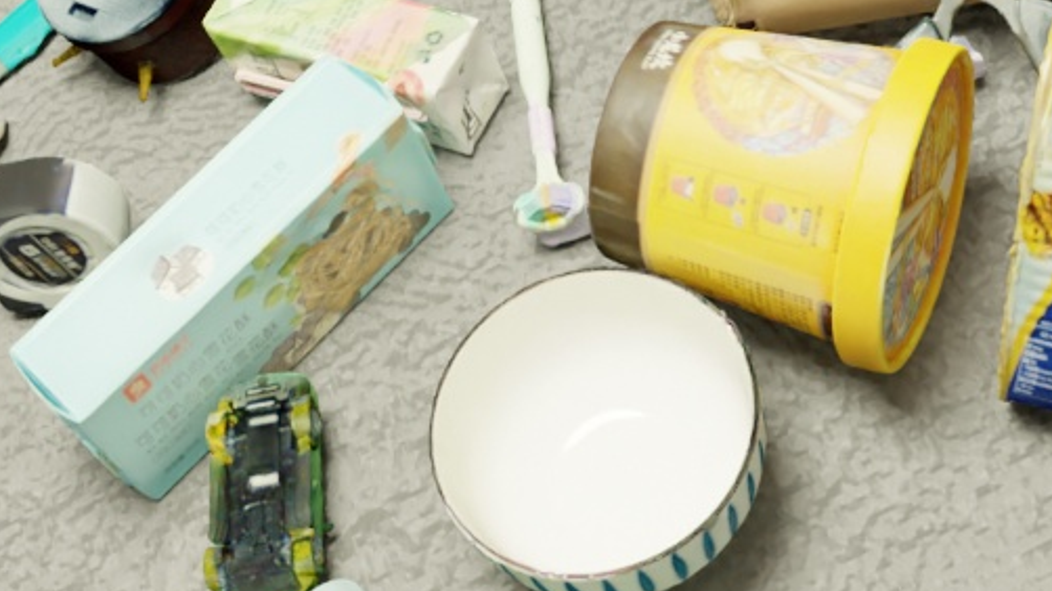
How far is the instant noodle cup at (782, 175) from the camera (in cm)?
69.6
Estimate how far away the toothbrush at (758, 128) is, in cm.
76.7
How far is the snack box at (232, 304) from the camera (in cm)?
75.7
